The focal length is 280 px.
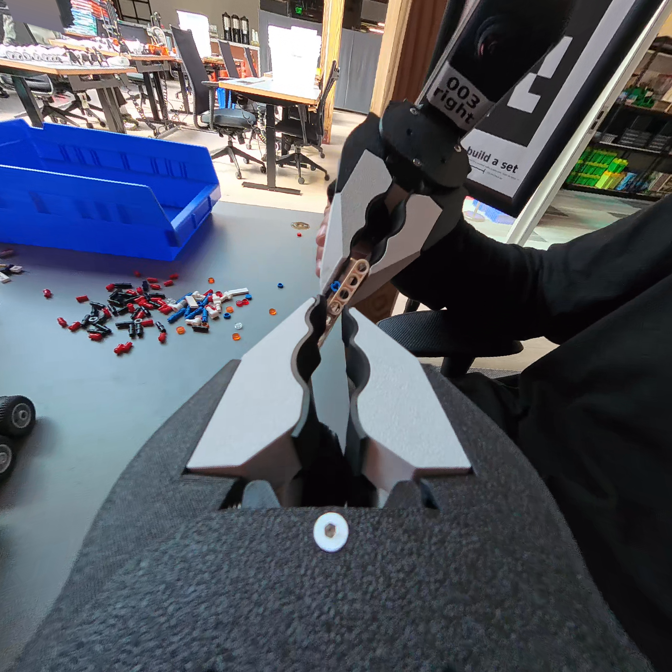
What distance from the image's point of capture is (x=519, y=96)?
405 millimetres

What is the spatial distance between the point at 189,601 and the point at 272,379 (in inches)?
2.09

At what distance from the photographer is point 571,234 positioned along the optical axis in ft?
9.844

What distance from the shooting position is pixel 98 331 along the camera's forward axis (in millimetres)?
282

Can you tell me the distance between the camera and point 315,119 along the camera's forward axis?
2844 millimetres

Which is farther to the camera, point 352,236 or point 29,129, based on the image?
point 29,129

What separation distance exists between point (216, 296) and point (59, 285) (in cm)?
17.7

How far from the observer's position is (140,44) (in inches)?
124.97

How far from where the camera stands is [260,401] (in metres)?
0.081

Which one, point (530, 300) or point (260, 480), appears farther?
point (530, 300)

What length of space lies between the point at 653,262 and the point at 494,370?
0.956m

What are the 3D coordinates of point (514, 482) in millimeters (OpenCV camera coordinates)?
(39, 32, 62)

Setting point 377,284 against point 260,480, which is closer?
point 260,480

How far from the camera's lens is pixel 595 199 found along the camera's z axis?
4146mm

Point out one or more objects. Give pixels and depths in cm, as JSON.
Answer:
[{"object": "blue bin", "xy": [109, 203], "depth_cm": 33.0}, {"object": "blue pin", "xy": [336, 285], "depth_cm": 15.7}]

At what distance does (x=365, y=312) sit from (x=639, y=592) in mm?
811

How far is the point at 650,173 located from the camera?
13.416 ft

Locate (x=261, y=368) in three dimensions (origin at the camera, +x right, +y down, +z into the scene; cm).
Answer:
(-2.5, 1.1, 9.3)
